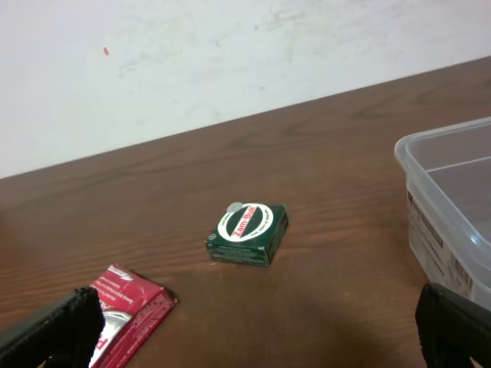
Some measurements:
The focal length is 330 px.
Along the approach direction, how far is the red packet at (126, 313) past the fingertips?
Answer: That'd be 11.9 centimeters.
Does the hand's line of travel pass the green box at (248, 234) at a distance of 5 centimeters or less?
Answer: No.
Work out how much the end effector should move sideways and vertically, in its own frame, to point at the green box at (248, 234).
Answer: It's 0.2 centimeters to the left and 10.8 centimeters down in the gripper's frame.
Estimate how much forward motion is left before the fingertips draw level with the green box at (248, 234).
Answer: Around 19.0 centimeters to go.
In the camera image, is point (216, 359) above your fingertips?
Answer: No.
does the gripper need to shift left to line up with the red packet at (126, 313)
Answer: Yes.
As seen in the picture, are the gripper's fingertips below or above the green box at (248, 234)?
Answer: The gripper's fingertips appear below the green box at (248, 234) in the picture.
